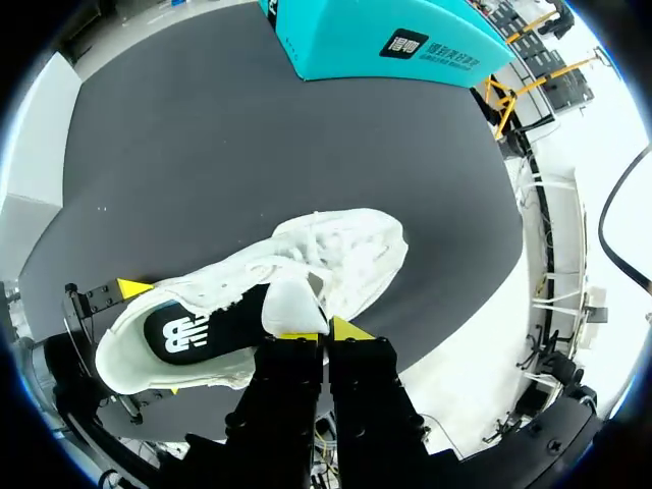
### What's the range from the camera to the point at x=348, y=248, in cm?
Close to 16.7 cm.

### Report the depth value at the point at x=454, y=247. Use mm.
The camera is 270 mm from the point at x=454, y=247.

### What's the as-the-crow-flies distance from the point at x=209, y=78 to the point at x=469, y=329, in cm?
About 185.8 cm apart.

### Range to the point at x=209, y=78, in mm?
Its depth is about 190 mm.

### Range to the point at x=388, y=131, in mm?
I'd estimate 248 mm.

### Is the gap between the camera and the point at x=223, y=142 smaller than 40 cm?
Yes.

